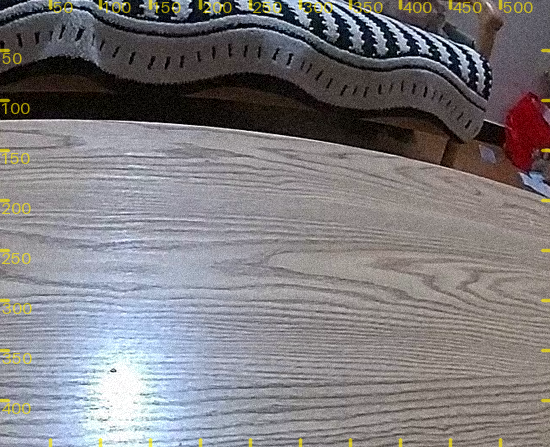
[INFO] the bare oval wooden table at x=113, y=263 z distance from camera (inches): 11.6
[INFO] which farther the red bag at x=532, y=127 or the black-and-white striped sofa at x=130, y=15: red bag
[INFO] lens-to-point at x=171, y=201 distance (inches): 14.4
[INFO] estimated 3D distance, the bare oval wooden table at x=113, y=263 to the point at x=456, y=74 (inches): 45.0
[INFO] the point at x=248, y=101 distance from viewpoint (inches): 42.1
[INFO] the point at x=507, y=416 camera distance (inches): 11.5
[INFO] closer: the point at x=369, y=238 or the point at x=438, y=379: point at x=438, y=379
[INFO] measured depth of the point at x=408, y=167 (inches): 21.7
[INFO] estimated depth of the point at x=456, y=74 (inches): 47.5
